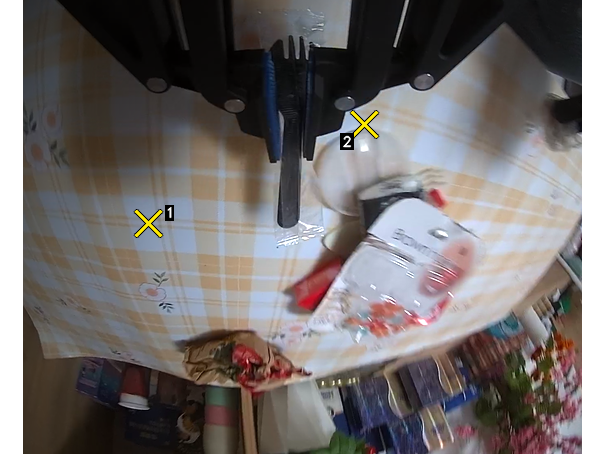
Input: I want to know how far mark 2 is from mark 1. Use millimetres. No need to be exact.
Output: roughly 174 millimetres
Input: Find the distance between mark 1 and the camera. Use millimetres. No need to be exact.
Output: roughly 172 millimetres
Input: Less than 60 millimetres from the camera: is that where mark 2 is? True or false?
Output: false
